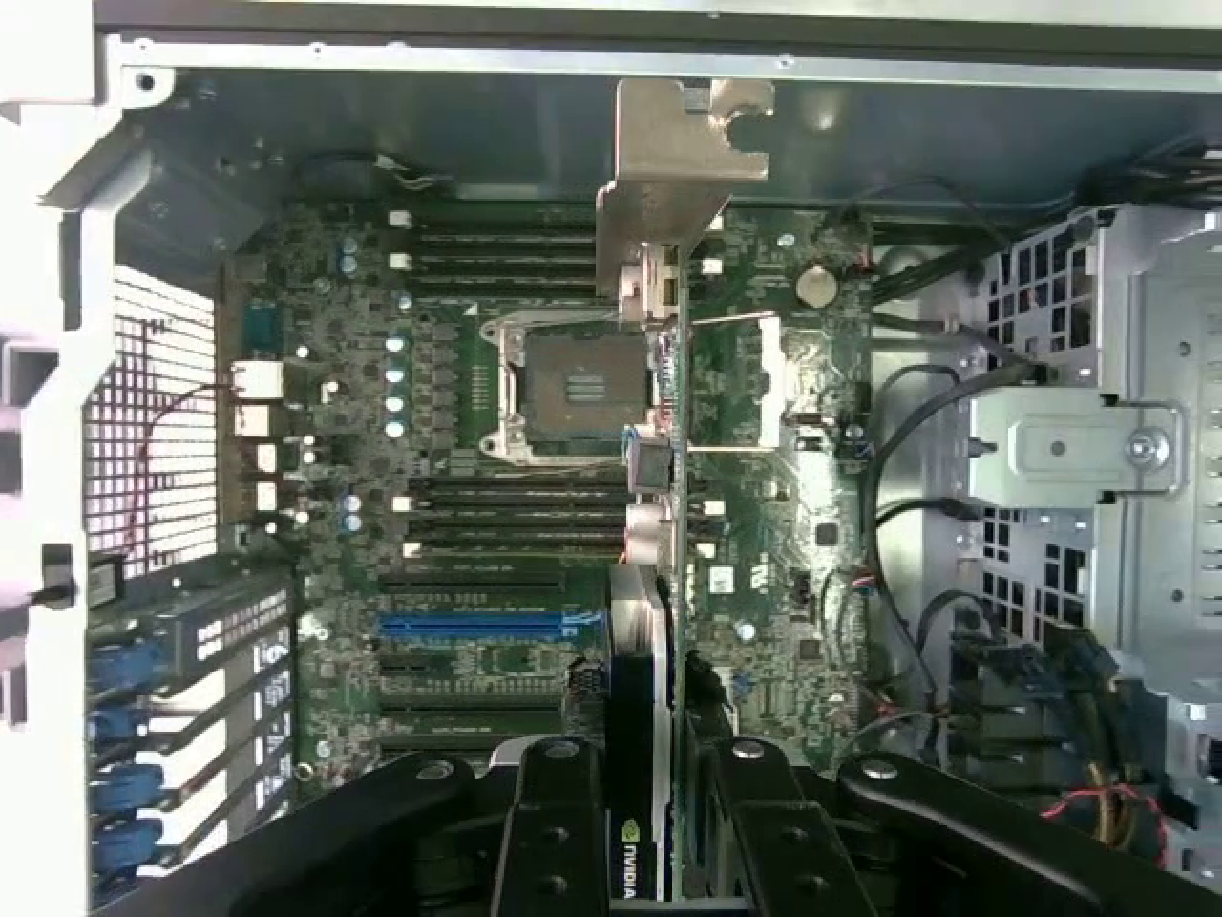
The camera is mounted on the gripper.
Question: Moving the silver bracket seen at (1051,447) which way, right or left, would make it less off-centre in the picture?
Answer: Left

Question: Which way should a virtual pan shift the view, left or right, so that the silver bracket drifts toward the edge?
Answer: Left

